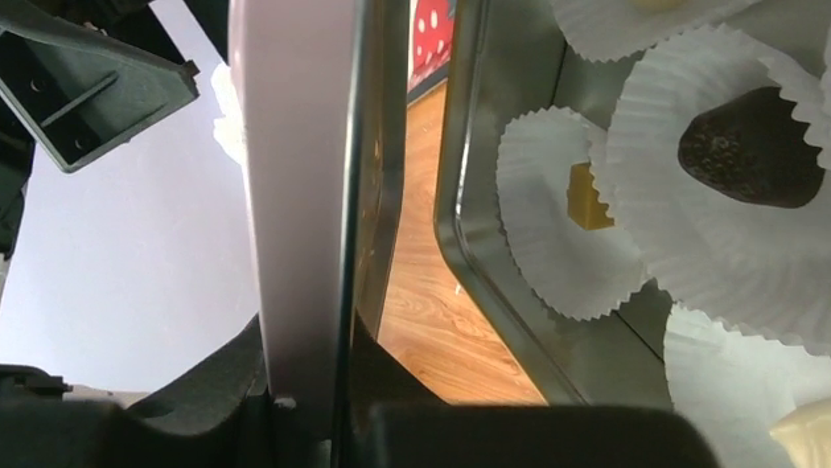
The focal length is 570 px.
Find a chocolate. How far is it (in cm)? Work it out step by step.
Pixel: (744, 154)
Edges: (725, 104), (772, 205)
Size in the image = sqrt((772 - 725)^2 + (205 - 104)^2) = 111 px
Real size: about 2.9 cm
Distance from the camera = focal length * real size / size in the image = 570 * 2.9 / 111 = 14.9 cm
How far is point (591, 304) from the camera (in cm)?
21.7
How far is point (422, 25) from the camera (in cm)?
33.5
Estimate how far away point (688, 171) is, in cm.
16.3
